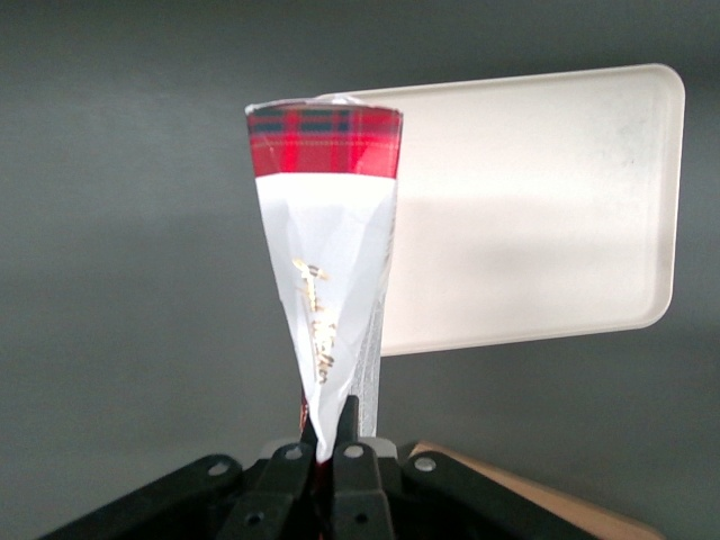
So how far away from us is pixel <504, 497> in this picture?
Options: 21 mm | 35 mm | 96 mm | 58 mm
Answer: 96 mm
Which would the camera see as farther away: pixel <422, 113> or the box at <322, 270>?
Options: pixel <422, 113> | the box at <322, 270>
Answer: pixel <422, 113>
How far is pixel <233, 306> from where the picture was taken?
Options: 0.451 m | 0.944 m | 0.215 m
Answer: 0.451 m
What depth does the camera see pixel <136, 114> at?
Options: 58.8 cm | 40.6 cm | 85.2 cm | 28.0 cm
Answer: 40.6 cm
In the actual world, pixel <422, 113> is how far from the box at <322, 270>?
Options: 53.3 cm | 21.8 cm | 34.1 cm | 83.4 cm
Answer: 34.1 cm
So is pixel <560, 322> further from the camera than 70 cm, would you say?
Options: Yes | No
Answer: No
